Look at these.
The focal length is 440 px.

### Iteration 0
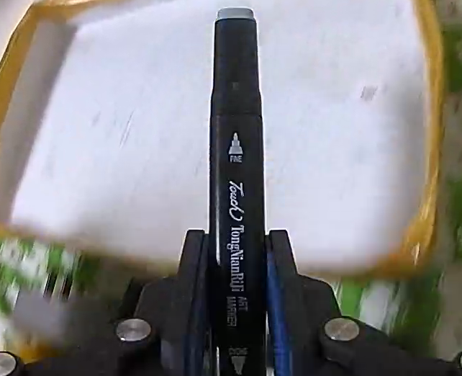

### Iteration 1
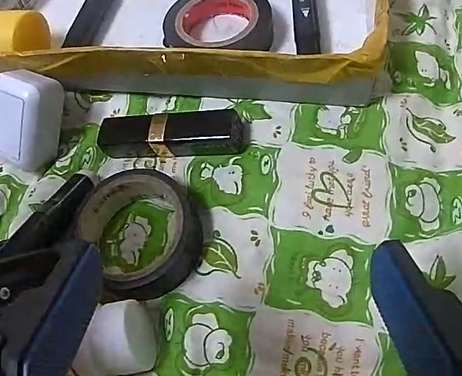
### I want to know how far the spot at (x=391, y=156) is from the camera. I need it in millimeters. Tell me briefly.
Somewhere near 194 mm.

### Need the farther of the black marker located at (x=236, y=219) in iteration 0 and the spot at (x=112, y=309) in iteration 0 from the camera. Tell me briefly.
Farther: the spot at (x=112, y=309) in iteration 0

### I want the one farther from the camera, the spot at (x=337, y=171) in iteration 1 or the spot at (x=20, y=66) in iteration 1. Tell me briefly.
The spot at (x=20, y=66) in iteration 1 is the more distant one.

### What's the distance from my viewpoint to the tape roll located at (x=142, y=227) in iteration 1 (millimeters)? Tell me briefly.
Depth: 204 mm.

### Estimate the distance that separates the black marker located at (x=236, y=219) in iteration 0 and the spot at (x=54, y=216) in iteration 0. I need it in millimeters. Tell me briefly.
Best guess: 206 mm.

